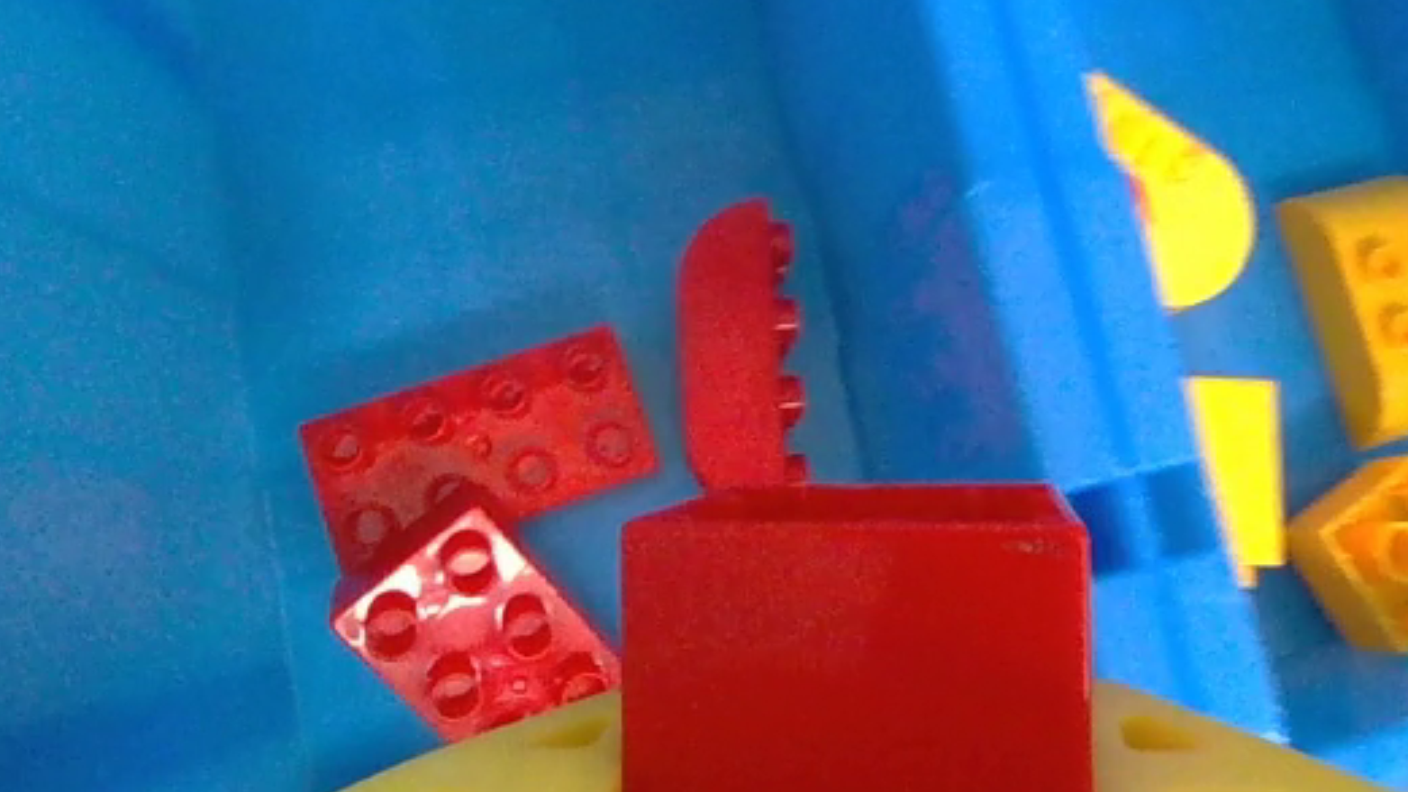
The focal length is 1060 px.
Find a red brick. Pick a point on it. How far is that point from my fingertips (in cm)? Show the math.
Where the fingertips would meet: pixel (855, 749), depth ≈ 9.3 cm
Red brick: pixel (855, 739), depth ≈ 6.3 cm
Ahead = object depth - fingertip depth = 6.3 - 9.3 = -3.0 cm
Right of the fingertips ≈ 0.0 cm
Down from the fingertips ≈ -1.2 cm
Straight-line distance = √(ahead² + right² + down²) = √((-3.0)² + 0.0² + (-1.2)²) = 3.2 cm
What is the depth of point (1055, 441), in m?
0.133
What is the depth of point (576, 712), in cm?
8.1
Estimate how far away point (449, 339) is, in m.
0.231
